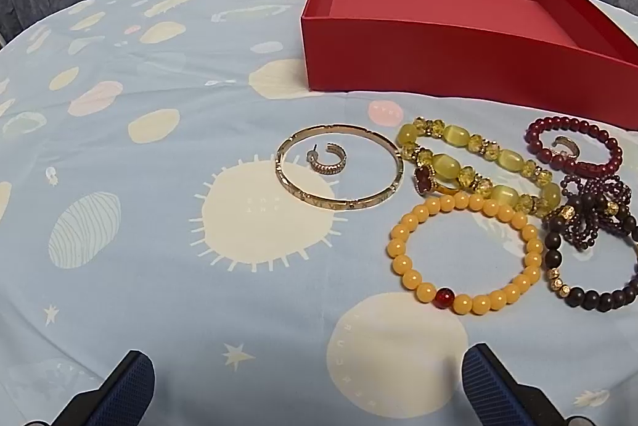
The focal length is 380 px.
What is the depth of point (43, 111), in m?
0.252
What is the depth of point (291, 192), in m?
0.173
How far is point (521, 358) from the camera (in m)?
0.120
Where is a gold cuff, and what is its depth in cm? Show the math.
Position in the image: (384, 142)
Opposite edges: (275, 167), (403, 167)
Size in pixels = 403 - 275 = 128 px
Real size ≈ 6.2 cm
Depth = focal length * real size / size in pixels = 380 * 6.2 / 128 = 18.4 cm
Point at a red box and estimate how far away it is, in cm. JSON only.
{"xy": [422, 25], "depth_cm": 17.0}
